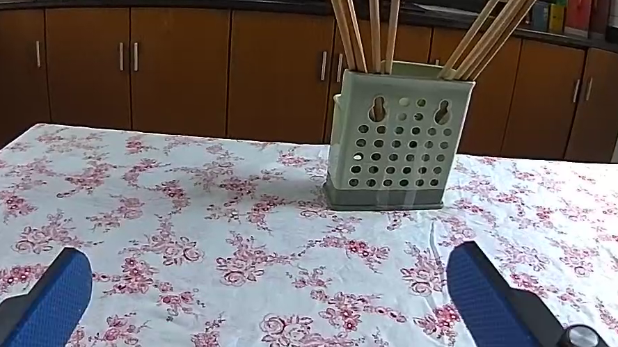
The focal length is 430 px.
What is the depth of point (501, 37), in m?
0.34
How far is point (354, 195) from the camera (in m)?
0.41
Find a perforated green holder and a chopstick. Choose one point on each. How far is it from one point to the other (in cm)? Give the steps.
Perforated green holder: at (397, 127), depth ≈ 38.7 cm
Chopstick: at (374, 67), depth ≈ 36.4 cm
Difference in the image plane ≈ 5.9 cm
Depth difference = 38.7 - 36.4 = 2.3 cm
Distance = sqrt(difference in the image plane^2 + depth difference^2) = sqrt(5.9^2 + 2.3^2) = 6.3 cm
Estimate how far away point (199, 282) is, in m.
0.30
